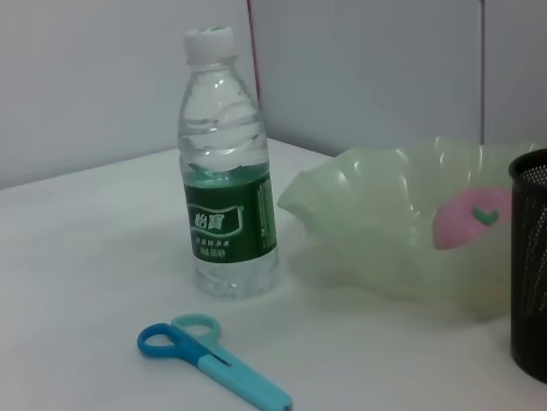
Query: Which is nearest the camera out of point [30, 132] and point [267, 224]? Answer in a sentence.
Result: Point [267, 224] is closer to the camera.
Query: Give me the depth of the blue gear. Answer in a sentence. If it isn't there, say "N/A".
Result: N/A
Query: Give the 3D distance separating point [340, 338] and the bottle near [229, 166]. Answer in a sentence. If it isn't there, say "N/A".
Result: They're about 128 mm apart.
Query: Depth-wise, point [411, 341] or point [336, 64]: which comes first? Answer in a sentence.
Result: That's point [411, 341].
